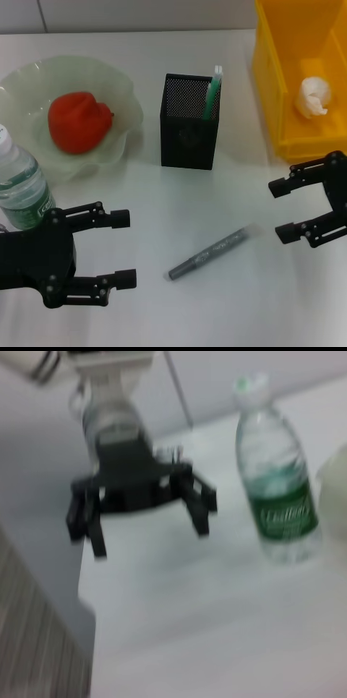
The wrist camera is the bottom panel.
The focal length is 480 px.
Report the longest visible dimension of the bottle at (275, 488). Answer: around 17.5 cm
How wide is the bottle at (275, 488) from the gripper's point of view? Answer: around 5.8 cm
In this picture, how far from the camera is the bottle at (275, 488)? Answer: around 41.4 cm
